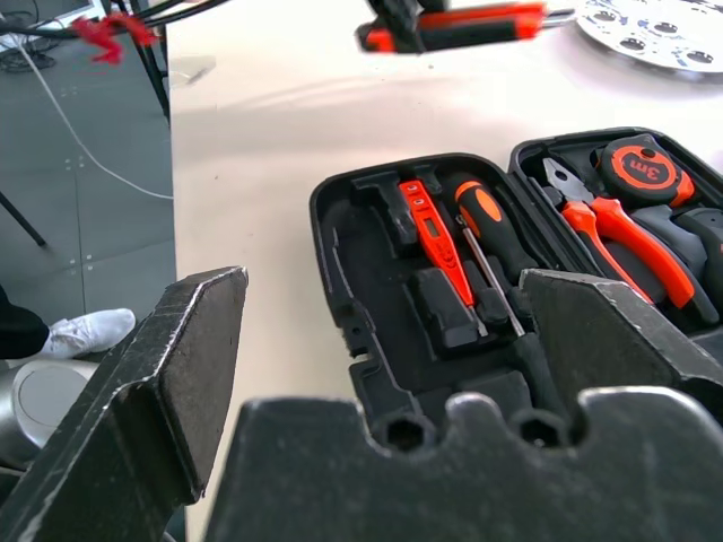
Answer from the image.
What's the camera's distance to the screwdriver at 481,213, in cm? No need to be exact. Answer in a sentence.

The distance between the lens and the screwdriver at 481,213 is 29 cm.

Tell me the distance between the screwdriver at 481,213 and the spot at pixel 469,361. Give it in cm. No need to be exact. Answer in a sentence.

The actual distance between the screwdriver at 481,213 and the spot at pixel 469,361 is close to 10 cm.

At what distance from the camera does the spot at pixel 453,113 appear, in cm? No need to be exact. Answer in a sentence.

From where the picture was taken, the spot at pixel 453,113 is about 40 cm away.

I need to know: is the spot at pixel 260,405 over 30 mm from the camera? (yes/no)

yes

